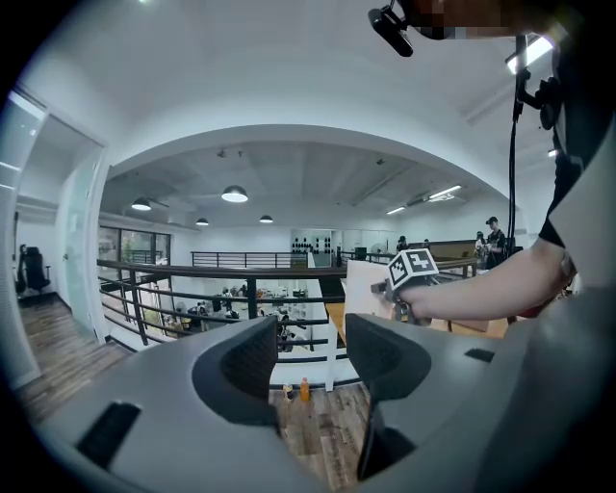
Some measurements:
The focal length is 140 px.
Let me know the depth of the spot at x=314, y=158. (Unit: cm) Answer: 354 cm.
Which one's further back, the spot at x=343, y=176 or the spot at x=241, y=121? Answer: The spot at x=343, y=176.
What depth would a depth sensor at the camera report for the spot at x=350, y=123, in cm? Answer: 105 cm.
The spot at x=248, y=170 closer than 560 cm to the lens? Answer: Yes.
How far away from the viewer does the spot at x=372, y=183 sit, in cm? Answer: 477 cm.
